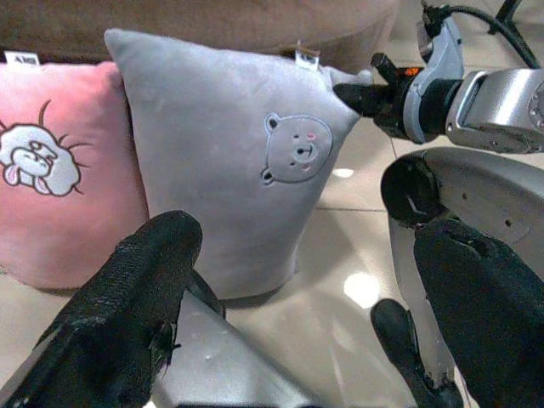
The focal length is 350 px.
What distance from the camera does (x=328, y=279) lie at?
0.678m

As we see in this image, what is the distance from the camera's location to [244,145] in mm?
377

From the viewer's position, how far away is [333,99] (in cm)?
37.5

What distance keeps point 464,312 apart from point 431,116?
262mm

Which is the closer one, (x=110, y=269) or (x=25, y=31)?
(x=110, y=269)

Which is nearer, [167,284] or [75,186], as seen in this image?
[167,284]

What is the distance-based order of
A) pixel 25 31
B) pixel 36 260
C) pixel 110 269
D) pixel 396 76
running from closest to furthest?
pixel 110 269, pixel 396 76, pixel 25 31, pixel 36 260

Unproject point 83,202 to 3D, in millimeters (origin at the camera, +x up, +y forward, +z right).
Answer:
(2, 411, -229)

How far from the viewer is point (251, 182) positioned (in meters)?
0.400

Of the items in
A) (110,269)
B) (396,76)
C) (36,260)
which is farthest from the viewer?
(36,260)

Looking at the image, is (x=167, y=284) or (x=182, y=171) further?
(x=182, y=171)

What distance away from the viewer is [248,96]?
0.356 meters

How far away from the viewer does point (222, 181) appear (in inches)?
15.54

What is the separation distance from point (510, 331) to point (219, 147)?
13.33 inches

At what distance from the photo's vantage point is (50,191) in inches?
15.27

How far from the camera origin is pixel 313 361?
589mm

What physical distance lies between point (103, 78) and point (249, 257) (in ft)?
0.911

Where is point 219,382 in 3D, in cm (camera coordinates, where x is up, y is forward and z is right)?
(-9.6, 18.5, -3.0)

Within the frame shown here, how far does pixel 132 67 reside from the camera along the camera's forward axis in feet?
1.104

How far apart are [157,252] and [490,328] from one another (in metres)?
0.072

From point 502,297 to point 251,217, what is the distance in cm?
35.9

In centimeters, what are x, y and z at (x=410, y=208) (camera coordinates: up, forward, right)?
(-0.5, 41.0, 16.1)

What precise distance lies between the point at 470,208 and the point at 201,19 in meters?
0.348
